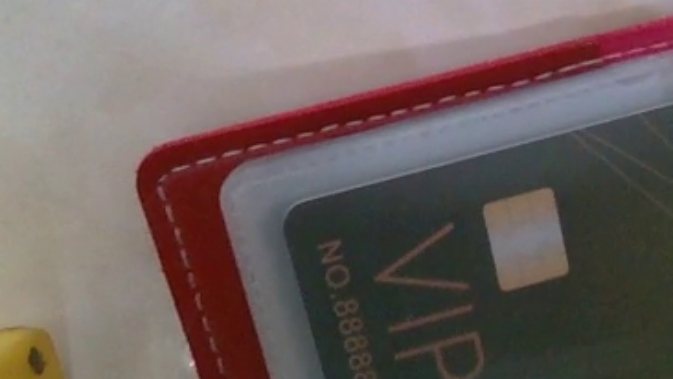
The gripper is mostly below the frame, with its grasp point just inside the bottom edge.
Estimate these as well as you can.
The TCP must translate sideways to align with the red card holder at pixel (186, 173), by 0.03m left.
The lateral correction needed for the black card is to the right.
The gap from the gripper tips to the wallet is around 0.02m.
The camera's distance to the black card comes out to 0.08m.
